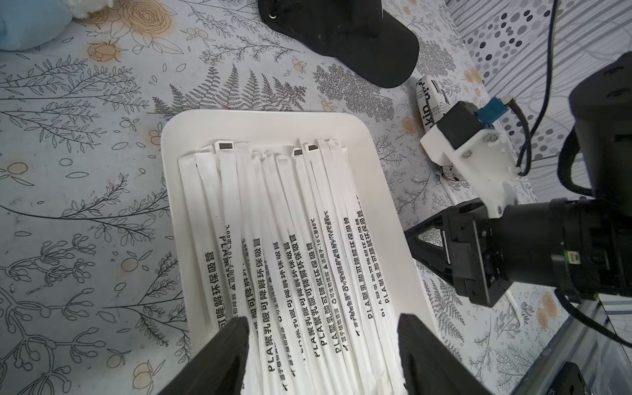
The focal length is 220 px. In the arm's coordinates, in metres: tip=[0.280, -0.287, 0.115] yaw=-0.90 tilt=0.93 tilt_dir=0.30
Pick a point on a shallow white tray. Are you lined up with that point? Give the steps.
Shallow white tray: pixel (198, 126)
Going straight down, the gripper lands at: (269, 310)
Offset right in the image: about -0.069 m
Offset up in the image: about 0.124 m
Image right, in the arm's axes = (cos(yaw), sin(yaw)) = (cos(-0.90), sin(-0.90)) = (0.622, -0.783)
Image up, in the arm's axes = (-sin(yaw), cos(yaw)) = (0.783, 0.622)
Move = offset right * image right + offset up * image up = -0.069 * (0.622, -0.783) + 0.124 * (0.783, 0.622) = (0.054, 0.131) m
New position = tip + move = (0.280, -0.287) + (0.054, 0.131) = (0.334, -0.156) m
Distance to move = sqrt(0.054^2 + 0.131^2) = 0.142 m
Lined up (within 0.02 m)? 0.142 >= 0.02, so no
